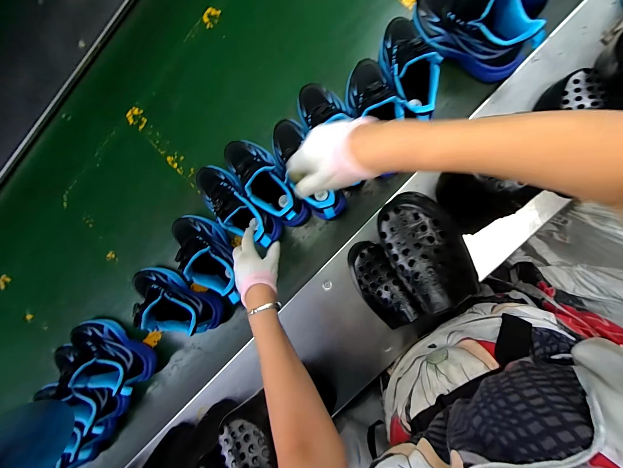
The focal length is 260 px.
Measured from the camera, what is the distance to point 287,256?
61.8cm

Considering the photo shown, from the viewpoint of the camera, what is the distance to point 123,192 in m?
0.772

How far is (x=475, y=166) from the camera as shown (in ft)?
0.724

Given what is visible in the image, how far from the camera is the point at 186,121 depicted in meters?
0.669

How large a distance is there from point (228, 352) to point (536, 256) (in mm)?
956

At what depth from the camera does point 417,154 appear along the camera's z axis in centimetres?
23.6

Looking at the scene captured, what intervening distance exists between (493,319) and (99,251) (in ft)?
3.007

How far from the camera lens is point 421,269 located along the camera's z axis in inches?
12.57

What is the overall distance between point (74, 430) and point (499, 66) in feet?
3.899

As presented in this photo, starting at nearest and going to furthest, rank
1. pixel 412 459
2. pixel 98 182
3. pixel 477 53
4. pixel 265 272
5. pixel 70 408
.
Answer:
pixel 412 459 < pixel 265 272 < pixel 477 53 < pixel 70 408 < pixel 98 182

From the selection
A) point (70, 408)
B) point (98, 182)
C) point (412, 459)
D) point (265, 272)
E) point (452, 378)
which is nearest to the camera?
point (412, 459)

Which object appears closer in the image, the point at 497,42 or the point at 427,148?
the point at 427,148

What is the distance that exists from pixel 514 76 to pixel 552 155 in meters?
0.446

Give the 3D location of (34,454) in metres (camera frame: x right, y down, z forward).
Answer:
(-0.630, 0.502, 0.603)

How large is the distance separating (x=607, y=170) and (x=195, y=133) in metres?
0.726

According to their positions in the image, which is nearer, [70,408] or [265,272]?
[265,272]

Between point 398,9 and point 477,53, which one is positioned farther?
point 398,9

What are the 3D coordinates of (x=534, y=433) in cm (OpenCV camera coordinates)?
(14.1, 12.6, 16.8)

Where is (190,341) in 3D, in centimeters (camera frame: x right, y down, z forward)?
(-30.0, 26.7, 65.9)

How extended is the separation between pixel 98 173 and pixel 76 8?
62.1 cm

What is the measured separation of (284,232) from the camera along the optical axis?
0.620 meters

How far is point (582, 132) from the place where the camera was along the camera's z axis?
0.606ft

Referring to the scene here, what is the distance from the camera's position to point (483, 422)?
0.648ft
